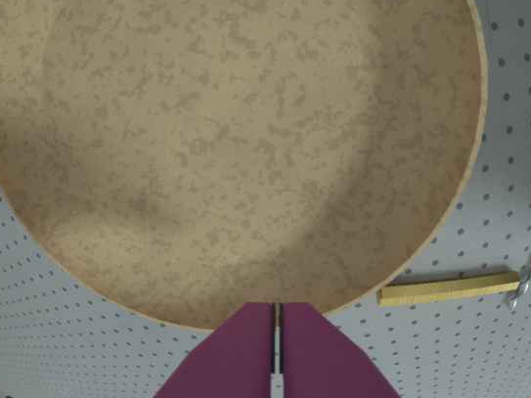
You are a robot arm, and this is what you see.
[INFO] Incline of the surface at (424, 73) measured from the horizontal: 26 degrees
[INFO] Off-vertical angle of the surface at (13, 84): 61 degrees
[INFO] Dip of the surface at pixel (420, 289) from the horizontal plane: 60 degrees
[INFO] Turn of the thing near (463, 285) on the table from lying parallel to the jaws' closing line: 4 degrees
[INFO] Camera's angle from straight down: 29 degrees
